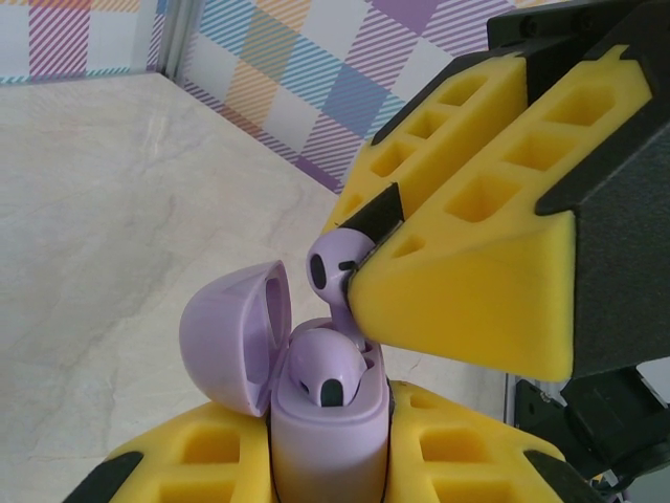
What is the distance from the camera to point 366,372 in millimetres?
73

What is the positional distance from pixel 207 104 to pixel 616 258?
818 mm

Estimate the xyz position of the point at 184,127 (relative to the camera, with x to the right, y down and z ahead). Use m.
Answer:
(-0.215, -0.187, 0.611)

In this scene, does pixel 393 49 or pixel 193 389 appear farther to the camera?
pixel 393 49

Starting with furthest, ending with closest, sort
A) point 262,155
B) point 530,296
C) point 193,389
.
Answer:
point 262,155, point 193,389, point 530,296

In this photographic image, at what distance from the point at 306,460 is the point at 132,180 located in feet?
1.57

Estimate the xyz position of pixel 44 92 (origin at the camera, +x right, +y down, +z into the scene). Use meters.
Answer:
(-0.363, -0.204, 0.519)

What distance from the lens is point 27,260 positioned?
13.41 inches

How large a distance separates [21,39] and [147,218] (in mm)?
309

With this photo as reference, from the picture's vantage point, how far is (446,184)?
76 millimetres

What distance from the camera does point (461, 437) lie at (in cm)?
6.7

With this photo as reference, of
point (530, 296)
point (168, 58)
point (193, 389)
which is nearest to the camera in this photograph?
point (530, 296)

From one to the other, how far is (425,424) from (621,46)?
0.241ft

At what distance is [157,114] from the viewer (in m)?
0.60

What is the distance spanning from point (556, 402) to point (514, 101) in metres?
0.51

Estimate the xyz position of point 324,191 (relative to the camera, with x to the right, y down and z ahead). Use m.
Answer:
(-0.008, -0.098, 0.656)

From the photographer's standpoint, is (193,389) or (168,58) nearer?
(193,389)

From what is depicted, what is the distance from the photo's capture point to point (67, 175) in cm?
43.2

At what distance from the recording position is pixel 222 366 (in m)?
0.07

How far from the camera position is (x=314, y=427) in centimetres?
6.0

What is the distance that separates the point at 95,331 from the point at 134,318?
0.104 ft

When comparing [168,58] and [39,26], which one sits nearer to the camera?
[39,26]

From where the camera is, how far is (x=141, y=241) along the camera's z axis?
412 millimetres
